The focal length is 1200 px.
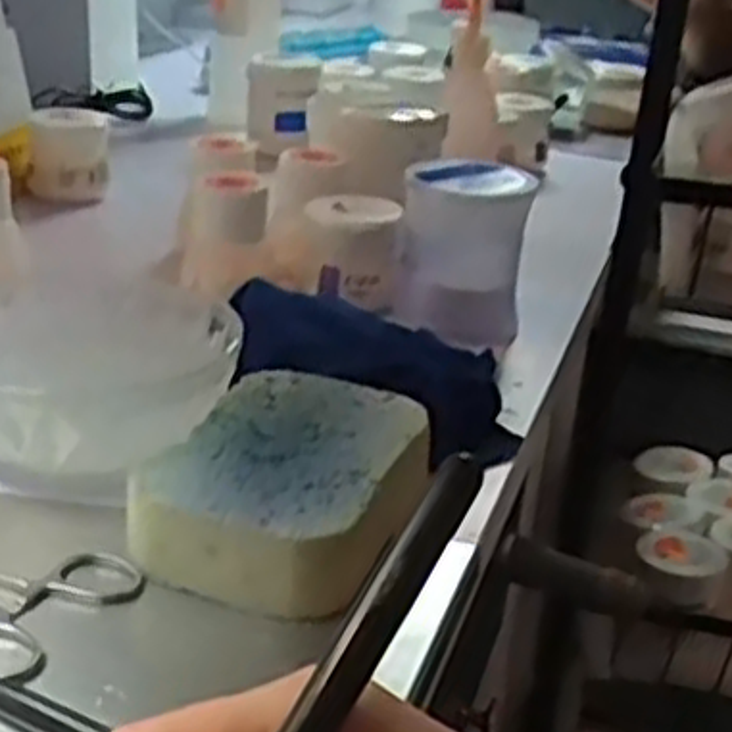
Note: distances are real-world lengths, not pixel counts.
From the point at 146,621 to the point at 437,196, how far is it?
28.9cm

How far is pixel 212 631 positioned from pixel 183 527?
34 millimetres

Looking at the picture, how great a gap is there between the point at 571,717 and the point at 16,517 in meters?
0.60

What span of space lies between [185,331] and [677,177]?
29.4cm

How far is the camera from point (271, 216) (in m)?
0.63

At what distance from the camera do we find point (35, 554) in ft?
1.36

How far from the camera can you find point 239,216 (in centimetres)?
60.8

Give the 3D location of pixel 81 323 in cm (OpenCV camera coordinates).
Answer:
(-11.9, -1.8, 49.8)

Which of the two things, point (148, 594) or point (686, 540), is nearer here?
point (148, 594)

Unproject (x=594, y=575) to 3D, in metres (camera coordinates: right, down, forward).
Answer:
(0.103, 0.094, 0.538)

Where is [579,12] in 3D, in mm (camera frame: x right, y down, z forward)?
(252, -418, 1503)

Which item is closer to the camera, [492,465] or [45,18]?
[492,465]

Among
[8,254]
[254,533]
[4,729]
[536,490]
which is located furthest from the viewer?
[536,490]

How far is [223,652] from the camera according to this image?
0.36 meters

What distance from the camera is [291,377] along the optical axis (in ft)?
1.53

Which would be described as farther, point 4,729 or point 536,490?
point 536,490

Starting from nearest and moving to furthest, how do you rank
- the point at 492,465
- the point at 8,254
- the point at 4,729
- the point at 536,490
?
the point at 4,729 → the point at 492,465 → the point at 8,254 → the point at 536,490

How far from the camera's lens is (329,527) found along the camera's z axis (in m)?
0.36

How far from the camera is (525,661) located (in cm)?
88.1

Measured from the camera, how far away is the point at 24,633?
34.7 centimetres

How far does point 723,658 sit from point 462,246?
0.32m

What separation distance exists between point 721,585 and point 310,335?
37.8cm

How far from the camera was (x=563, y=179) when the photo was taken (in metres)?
0.91
